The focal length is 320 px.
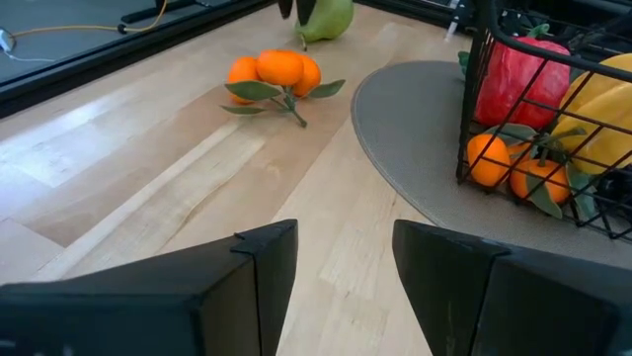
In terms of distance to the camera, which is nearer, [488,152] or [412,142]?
[488,152]

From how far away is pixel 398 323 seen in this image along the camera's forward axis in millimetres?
190

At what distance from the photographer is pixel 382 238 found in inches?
9.20

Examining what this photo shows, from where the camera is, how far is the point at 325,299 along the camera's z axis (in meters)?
0.195

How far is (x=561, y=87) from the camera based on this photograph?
0.273 metres

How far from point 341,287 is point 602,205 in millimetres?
255

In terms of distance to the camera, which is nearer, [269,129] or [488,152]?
[488,152]

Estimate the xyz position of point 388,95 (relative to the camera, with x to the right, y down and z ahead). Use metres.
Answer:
(0.084, -0.103, 0.385)

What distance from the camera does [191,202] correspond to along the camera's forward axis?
232 millimetres

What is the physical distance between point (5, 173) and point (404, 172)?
12.09 inches

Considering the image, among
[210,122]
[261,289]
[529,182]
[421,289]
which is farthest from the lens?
[210,122]

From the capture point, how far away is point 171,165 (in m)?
0.256

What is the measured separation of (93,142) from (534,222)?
373mm

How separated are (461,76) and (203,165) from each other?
383 millimetres

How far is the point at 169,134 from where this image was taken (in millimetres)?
282

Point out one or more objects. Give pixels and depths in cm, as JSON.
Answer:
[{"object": "mat", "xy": [415, 130], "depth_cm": 33.9}]

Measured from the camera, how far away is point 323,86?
13.04 inches

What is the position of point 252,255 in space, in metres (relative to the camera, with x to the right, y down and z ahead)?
(-0.013, 0.014, 0.062)
